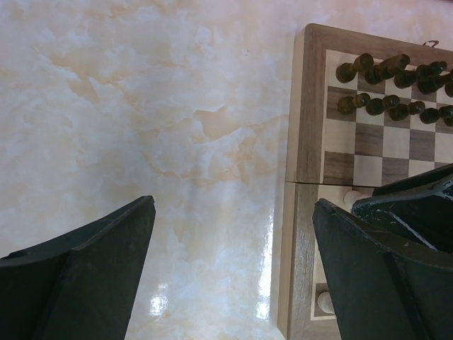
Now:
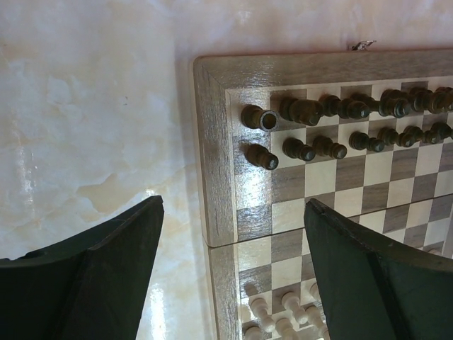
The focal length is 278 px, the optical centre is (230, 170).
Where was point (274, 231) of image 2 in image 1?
[354, 182]
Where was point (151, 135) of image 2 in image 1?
[260, 83]
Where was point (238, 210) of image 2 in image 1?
[326, 152]
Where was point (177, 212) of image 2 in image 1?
[267, 155]
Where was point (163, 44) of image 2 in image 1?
[280, 20]
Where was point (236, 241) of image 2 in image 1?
[321, 182]
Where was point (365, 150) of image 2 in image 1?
[434, 126]
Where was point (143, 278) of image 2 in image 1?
on the gripper
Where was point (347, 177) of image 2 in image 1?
[419, 148]
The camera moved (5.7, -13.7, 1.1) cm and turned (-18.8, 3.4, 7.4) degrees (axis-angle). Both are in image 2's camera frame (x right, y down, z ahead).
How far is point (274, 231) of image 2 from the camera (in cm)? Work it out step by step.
Same point in image 1: (354, 182)
Lens distortion: small
Corrected for the turn = (354, 182) rotated by (18.8, -3.4, -7.4) degrees = (335, 74)
Disparity in y = 74 - 231 = -157 px
Pixels from centre = 74 - 170 = -96 px
Depth = (focal length * move down - pixels from centre * move ahead) / disparity = (278 * (-13.7) - (-96) * 1.1) / (-157) = (-3808.6 - (-105.6)) / (-157) = -3703 / (-157) = 23.6 cm
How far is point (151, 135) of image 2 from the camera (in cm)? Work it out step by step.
Same point in image 1: (260, 83)
Lens distortion: small
Corrected for the turn = (260, 83) rotated by (18.8, -3.4, -7.4) degrees = (227, -35)
Disparity in y = -35 - 135 = -170 px
Pixels from centre = -35 - 170 = -205 px
Depth = (focal length * move down - pixels from centre * move ahead) / disparity = (278 * (-13.7) - (-205) * 1.1) / (-170) = (-3808.6 - (-225.5)) / (-170) = -3583.1 / (-170) = 21.1 cm
